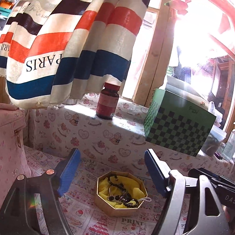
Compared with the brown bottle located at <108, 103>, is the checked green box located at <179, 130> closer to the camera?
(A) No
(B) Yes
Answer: (B) Yes
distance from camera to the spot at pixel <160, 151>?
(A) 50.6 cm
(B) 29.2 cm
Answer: (B) 29.2 cm
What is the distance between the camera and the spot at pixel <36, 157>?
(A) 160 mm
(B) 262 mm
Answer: (B) 262 mm
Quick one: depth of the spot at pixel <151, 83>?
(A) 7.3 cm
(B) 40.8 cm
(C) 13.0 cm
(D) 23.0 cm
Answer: (B) 40.8 cm
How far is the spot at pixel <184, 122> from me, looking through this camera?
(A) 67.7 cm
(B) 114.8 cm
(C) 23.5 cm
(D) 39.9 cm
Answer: (C) 23.5 cm
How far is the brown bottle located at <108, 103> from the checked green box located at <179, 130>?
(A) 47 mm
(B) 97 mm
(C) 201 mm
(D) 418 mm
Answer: (C) 201 mm
